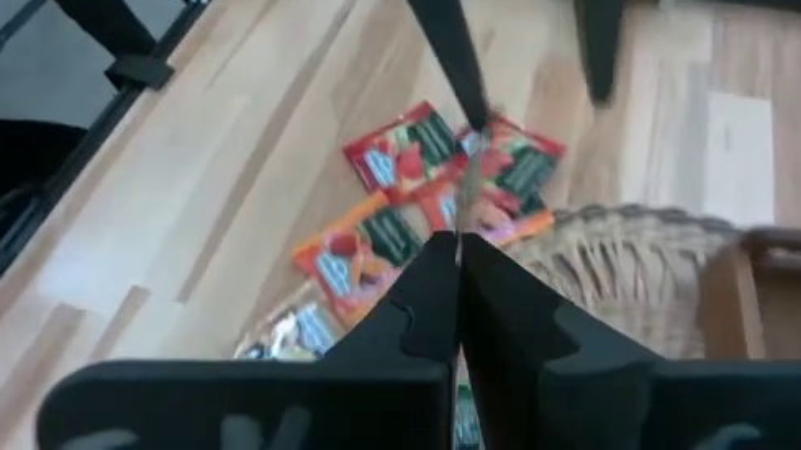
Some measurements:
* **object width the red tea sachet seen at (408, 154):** 7.5 cm
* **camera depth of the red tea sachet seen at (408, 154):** 39.0 cm
